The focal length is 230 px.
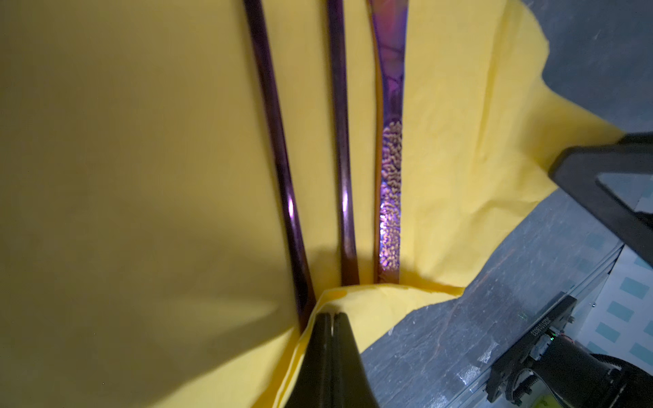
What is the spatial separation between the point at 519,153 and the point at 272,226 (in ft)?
0.404

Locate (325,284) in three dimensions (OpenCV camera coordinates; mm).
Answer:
(-2, 35, 98)

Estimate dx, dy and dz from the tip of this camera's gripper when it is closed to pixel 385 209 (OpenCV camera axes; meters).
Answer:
(0.024, -0.046, 0.002)

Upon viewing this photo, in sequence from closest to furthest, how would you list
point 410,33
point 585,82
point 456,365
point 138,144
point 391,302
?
point 138,144, point 410,33, point 391,302, point 585,82, point 456,365

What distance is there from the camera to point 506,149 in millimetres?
113

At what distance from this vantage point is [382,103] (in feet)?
0.258

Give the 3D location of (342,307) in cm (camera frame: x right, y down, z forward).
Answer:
(0.5, 4.3, 9.6)

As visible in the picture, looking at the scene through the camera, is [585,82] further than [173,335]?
Yes

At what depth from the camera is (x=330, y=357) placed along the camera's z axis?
74mm

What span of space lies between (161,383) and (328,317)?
6.0cm

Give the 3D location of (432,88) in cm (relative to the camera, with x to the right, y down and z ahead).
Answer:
(3.8, -3.9, 8.6)

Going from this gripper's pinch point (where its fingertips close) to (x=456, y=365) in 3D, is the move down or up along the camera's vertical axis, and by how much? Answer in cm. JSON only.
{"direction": "down", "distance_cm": 9.7}

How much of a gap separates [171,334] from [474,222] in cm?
14.3

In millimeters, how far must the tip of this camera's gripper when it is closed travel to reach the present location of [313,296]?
13

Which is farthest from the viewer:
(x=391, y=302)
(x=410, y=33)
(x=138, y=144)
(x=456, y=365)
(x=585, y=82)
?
(x=456, y=365)

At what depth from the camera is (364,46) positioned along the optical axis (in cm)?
7.1

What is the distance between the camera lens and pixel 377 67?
0.245 feet

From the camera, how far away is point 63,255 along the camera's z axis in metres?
0.055

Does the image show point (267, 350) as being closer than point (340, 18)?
No

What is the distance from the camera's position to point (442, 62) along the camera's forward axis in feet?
0.278

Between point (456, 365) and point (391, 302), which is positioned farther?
point (456, 365)

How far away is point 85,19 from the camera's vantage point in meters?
0.045

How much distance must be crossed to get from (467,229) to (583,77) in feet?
0.435

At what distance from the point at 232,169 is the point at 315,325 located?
0.194 feet

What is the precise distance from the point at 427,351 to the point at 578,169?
0.477 feet

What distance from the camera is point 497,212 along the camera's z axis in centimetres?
12.7

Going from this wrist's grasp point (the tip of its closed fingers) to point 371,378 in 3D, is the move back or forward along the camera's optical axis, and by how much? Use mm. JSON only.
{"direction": "forward", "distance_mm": 53}
